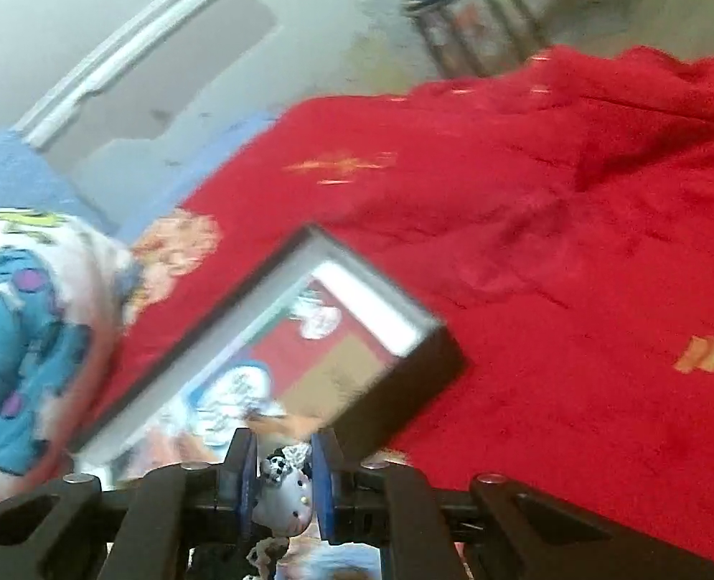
[request] Please compare pixel (0, 338) and the box at (403, 391) and say which is nearer to the camera.
[reply] box at (403, 391)
[request] Where along the depth axis is pixel (602, 172), counting from the camera in m?
[reply] 0.341
[request] Does pixel (140, 80) sit beyond the 2.7m mark from the camera? Return a boolean.
[reply] false
[request] Does pixel (141, 501) appear deeper in the image than pixel (651, 331)? Return a boolean.
[reply] false
[request] How far into the scene is pixel (384, 207), counting from the camera in m?
[reply] 0.459
[request] What distance is pixel (296, 393) from the camera at in m?
[reply] 0.369
[request] How much distance lies between the box at (403, 391) and pixel (602, 172), point to point in m?
[reply] 0.208
